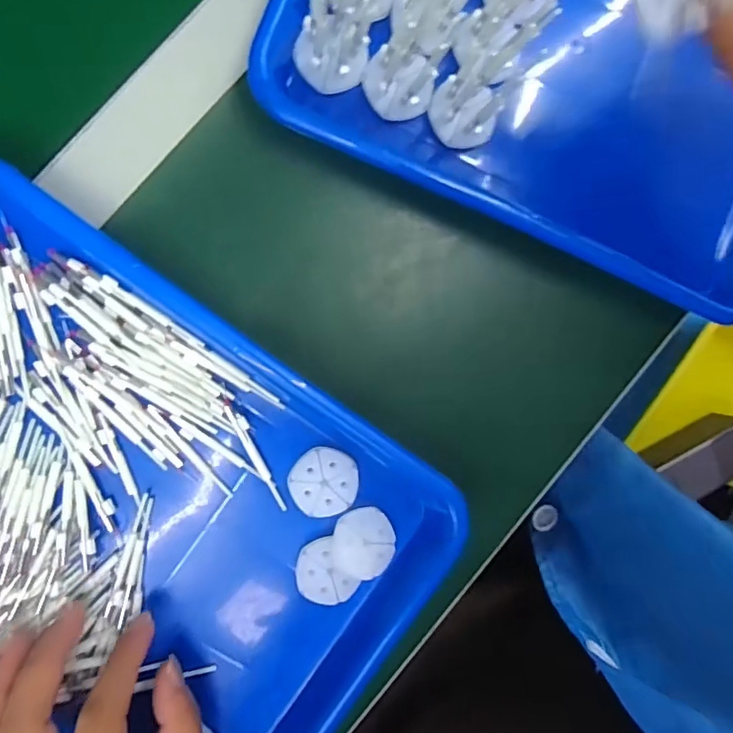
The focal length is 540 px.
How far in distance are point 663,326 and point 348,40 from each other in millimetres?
258

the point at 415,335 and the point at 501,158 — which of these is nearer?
the point at 415,335

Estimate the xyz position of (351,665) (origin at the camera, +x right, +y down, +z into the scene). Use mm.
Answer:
(-9, 174, 315)

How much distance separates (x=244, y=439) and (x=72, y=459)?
0.288 feet

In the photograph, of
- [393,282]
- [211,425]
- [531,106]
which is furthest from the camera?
[531,106]

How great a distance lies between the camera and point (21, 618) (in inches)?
10.72

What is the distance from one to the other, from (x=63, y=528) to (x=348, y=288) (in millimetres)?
203

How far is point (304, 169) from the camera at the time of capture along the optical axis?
0.307m

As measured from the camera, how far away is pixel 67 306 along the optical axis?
0.899ft

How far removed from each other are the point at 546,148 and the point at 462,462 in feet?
0.841

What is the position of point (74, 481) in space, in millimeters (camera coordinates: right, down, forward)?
(-152, 60, 281)

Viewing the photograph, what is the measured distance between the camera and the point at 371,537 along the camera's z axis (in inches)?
11.96

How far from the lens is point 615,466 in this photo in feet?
1.167

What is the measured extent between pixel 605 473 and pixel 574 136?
9.81 inches

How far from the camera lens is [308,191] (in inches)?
12.24

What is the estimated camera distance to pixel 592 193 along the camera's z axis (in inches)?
16.31

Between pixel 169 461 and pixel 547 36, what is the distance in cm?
38.4

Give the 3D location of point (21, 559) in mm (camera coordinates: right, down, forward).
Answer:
(-174, 97, 272)

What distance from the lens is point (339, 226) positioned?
1.053 feet

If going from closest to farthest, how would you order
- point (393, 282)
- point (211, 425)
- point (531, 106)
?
point (211, 425), point (393, 282), point (531, 106)

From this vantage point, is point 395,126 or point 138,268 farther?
point 395,126

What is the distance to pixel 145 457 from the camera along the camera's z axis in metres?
0.292

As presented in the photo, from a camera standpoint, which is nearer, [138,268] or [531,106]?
[138,268]
